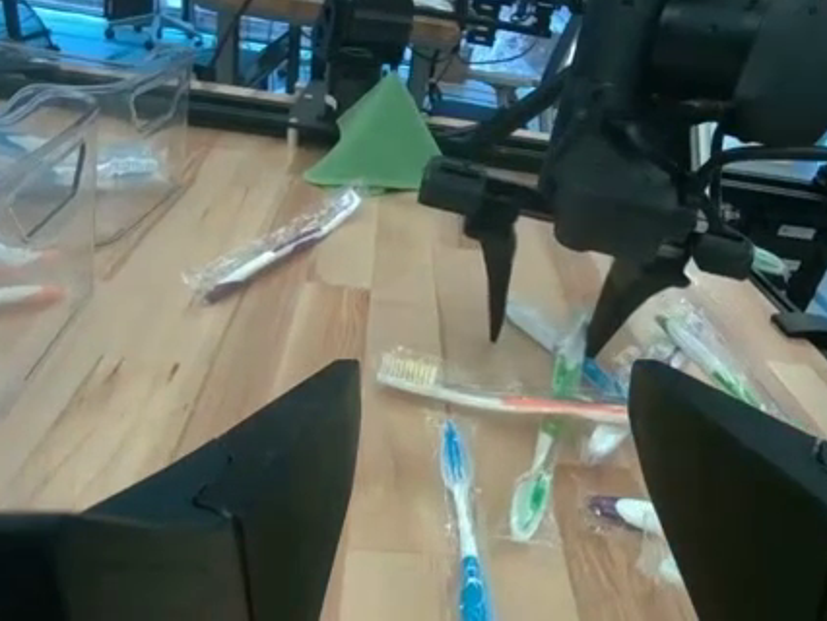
Q1. What's the move from fingertips to the blue toothbrush located at (455, 462), per gripper axis? Use millimeters. Say it as you would aloud.
A1. Eight millimetres left, one hundred twenty-four millimetres down, one hundred forty-seven millimetres forward.

Q2. Quick one: is the green toothbrush located at (532, 488) leftward of the tool tip? Return a boolean.
A2. False

Q3. The gripper should point straight at the blue handle located at (476, 590). How far must it move in each in-plane direction? Use millimeters. Say it as you would aloud.
A3. Zero millimetres left, one hundred thirty-three millimetres down.

Q4. Robot, how far forward along the gripper's pointing direction is the green toothbrush located at (532, 488) from your fingertips? Use millimeters. Say it as you would aloud.
A4. One hundred thirty-nine millimetres.

Q5. What's the remaining forward stroke to the blue handle located at (476, 590)? Use millimeters. Say it as you would aloud.
A5. Eighty-two millimetres.

